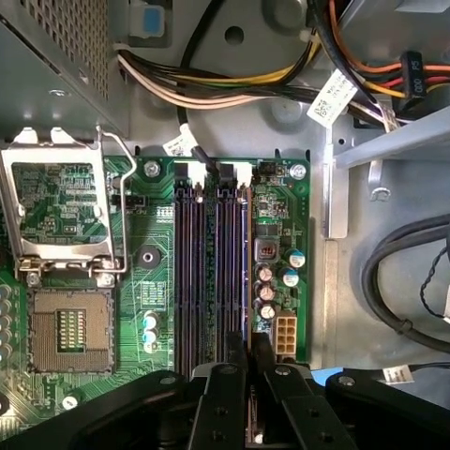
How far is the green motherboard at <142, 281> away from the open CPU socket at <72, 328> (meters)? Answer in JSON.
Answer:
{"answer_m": 0.041}
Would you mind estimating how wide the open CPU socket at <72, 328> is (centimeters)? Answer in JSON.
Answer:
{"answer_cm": 4.1}
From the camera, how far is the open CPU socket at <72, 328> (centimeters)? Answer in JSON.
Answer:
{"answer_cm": 18.2}
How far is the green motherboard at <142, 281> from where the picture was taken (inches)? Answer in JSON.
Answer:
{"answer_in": 7.2}
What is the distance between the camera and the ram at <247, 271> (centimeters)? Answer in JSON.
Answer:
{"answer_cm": 17.3}
